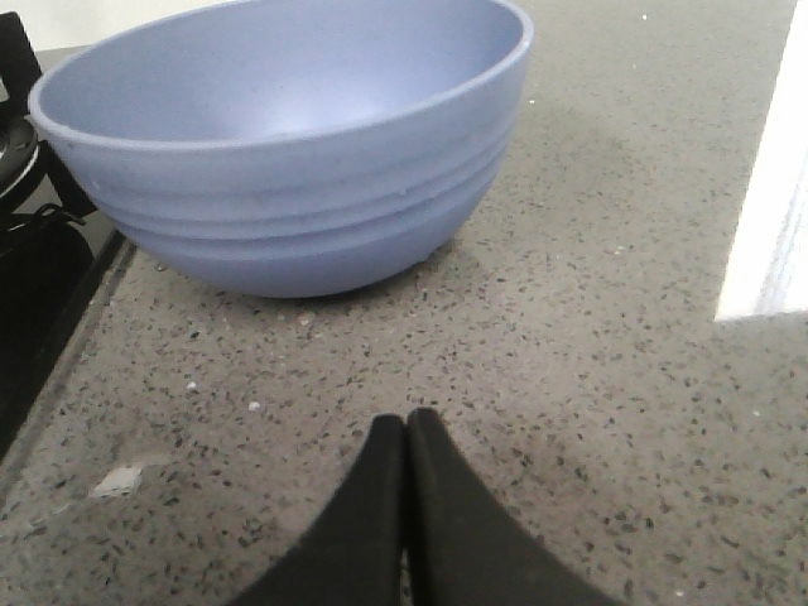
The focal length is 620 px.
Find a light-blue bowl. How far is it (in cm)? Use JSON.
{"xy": [292, 139], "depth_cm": 13.3}
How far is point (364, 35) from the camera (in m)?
0.255
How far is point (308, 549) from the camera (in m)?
0.072
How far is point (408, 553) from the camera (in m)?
0.097
